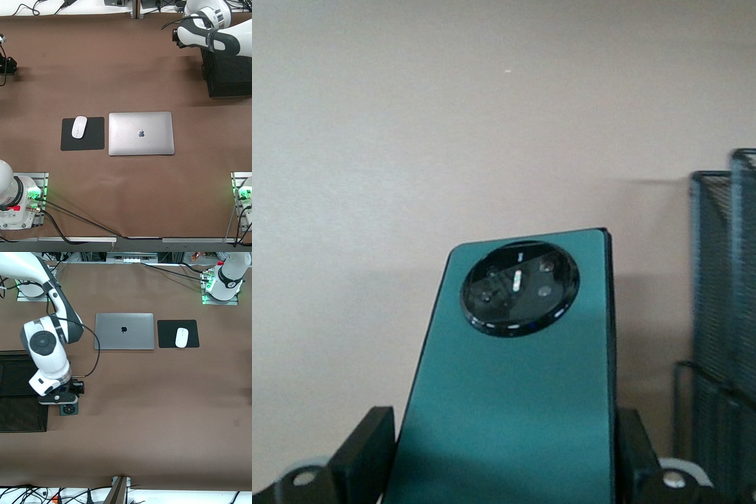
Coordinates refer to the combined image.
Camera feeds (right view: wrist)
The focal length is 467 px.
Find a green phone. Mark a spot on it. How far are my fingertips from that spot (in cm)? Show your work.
Where the fingertips would meet: at (507, 427), depth ≈ 16.4 cm
Green phone: at (512, 413), depth ≈ 13.8 cm
Forward = object depth - fingertip depth = 13.8 - 16.4 = -2.6 cm
Right of the fingertips ≈ 0.3 cm
Down from the fingertips ≈ -1.4 cm
Straight-line distance = sqrt(forward^2 + right^2 + down^2) = sqrt((-2.6)^2 + 0.3^2 + (-1.4)^2) = 3.0 cm
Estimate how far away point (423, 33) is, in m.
0.33
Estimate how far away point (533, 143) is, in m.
0.33
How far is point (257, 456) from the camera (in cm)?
31.1
